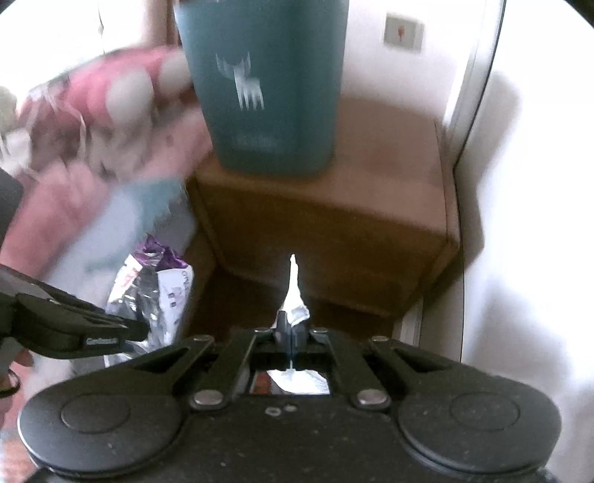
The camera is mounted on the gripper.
**Determine whether the brown wooden cabinet at pixel (334, 208) is located at a distance greater than 10 in from the camera. Return a boolean.**
True

**Does this frame include the teal bin? Return a boolean.**
True

**From this vantage point, how far off is pixel (205, 41) (inches)?**
9.1

